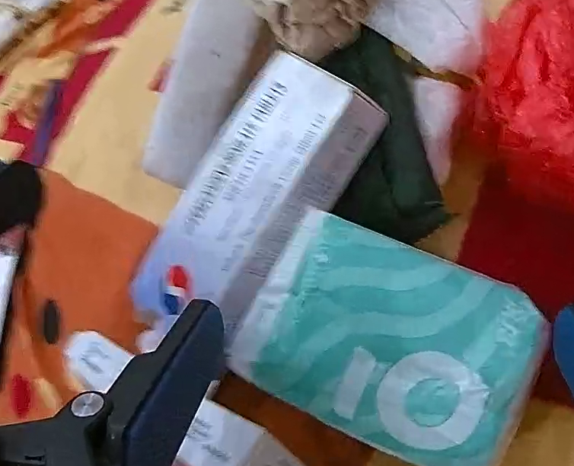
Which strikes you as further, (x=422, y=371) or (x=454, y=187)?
(x=454, y=187)

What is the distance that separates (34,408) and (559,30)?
12.56 inches

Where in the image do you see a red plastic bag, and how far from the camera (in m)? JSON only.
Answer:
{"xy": [568, 113], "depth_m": 0.095}

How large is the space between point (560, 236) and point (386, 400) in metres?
0.076

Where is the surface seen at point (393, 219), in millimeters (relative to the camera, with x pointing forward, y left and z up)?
(138, -32, 4)

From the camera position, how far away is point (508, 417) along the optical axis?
0.317ft

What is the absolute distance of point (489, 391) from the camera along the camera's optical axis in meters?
0.097

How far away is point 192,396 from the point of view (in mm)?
96

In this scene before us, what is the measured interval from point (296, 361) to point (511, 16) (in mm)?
116

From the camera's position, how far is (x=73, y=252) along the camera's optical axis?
282 mm

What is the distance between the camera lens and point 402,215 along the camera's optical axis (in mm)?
137

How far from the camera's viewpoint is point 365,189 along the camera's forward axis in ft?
0.467

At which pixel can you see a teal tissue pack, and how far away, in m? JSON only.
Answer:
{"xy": [393, 349], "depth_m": 0.108}

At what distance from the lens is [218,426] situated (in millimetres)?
114

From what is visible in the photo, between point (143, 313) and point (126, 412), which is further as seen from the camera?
point (143, 313)

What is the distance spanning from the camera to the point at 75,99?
38.8 cm

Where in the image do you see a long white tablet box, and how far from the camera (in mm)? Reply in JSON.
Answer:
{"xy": [271, 174], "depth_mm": 142}

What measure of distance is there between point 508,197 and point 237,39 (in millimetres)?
110

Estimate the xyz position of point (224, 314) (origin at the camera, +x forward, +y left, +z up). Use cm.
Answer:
(14.7, 2.0, -2.6)

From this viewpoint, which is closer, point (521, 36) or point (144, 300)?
point (521, 36)
